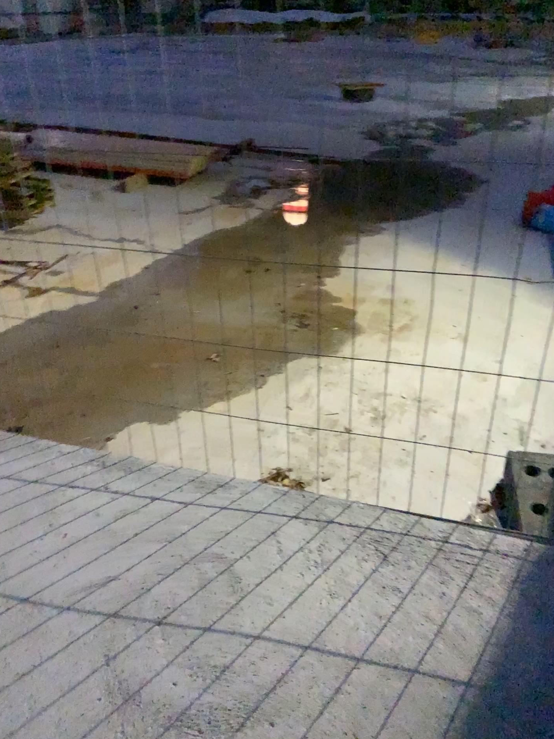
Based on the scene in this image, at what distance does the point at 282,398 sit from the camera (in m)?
3.05

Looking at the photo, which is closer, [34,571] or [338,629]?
[338,629]

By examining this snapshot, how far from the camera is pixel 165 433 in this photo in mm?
2802

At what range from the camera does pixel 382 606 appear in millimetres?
1678

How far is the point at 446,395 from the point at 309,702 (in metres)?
1.87

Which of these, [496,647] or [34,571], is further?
[34,571]

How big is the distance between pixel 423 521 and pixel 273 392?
130 centimetres

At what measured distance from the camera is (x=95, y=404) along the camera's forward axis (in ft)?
10.0

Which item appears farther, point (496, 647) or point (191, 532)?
point (191, 532)

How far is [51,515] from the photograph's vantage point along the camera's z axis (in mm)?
2066

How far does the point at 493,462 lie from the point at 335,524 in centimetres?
101

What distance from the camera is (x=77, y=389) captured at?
3191 millimetres

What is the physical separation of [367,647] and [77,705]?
71 cm

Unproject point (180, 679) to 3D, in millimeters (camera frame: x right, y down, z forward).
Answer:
(-237, 758, 1532)

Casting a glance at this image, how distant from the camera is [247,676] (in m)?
1.53

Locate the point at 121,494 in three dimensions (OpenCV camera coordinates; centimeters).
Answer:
(-53, 43, 214)

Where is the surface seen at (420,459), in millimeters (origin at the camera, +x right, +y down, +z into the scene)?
(610, 383, 2650)

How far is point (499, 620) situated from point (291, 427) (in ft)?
4.55

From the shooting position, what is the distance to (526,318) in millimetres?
3626

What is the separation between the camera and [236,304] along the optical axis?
13.2 feet

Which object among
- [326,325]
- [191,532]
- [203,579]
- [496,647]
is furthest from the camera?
[326,325]

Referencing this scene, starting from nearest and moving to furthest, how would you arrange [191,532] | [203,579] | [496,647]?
1. [496,647]
2. [203,579]
3. [191,532]

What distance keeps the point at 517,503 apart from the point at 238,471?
113 cm
